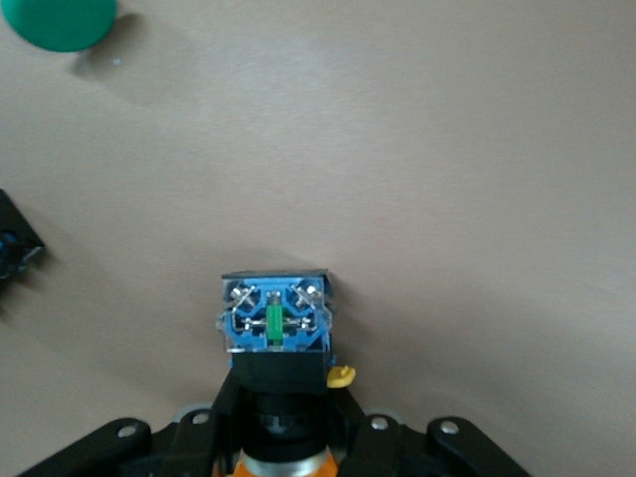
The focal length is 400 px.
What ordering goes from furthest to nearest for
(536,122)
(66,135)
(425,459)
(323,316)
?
(66,135), (536,122), (323,316), (425,459)

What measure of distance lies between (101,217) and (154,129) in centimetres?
4.4

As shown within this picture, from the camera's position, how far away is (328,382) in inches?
5.24

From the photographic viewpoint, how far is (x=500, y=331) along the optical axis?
0.506ft

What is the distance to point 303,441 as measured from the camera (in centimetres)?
13.2

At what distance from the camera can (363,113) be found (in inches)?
6.17

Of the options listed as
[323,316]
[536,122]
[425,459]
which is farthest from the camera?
[536,122]

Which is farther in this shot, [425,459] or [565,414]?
[565,414]

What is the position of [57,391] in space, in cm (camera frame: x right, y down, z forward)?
(-11.7, 6.9, 17.6)

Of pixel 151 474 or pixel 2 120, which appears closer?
pixel 151 474

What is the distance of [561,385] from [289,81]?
15.9cm

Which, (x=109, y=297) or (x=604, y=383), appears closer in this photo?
(x=604, y=383)

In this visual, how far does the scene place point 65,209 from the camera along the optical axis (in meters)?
0.17

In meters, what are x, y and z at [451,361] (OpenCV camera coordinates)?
(0.052, 0.048, 0.156)

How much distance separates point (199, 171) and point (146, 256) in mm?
43

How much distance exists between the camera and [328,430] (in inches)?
5.22

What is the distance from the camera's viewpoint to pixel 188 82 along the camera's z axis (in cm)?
16.4

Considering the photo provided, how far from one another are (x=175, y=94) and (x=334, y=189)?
0.253 feet

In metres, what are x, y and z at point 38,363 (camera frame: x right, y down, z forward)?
(-0.125, 0.056, 0.177)

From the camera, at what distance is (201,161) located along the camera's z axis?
165 mm

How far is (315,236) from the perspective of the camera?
160mm

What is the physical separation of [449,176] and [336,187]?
0.04 metres

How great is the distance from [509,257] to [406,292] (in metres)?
0.04
